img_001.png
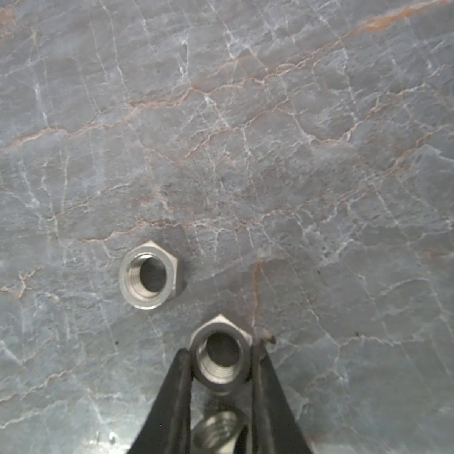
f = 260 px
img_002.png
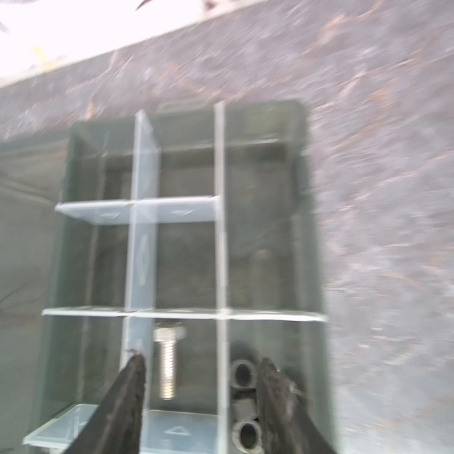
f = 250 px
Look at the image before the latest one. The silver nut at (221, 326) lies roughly 0.013 m from the fingertips.
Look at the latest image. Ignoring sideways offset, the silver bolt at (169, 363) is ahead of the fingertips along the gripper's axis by 0.069 m.
